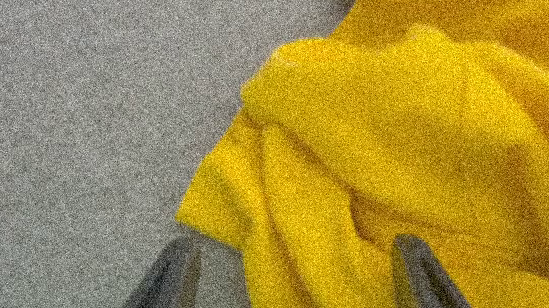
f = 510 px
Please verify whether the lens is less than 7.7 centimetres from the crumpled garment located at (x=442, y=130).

no

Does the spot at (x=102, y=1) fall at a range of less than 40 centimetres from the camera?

yes

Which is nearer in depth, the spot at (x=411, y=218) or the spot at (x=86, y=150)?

The spot at (x=411, y=218), it seems.

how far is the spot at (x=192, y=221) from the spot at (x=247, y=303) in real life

About 2.5 centimetres apart.

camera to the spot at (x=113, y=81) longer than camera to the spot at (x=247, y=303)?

yes

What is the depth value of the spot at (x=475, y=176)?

Estimated at 11.6 centimetres.

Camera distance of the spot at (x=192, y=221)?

The spot at (x=192, y=221) sits about 12.8 centimetres away.

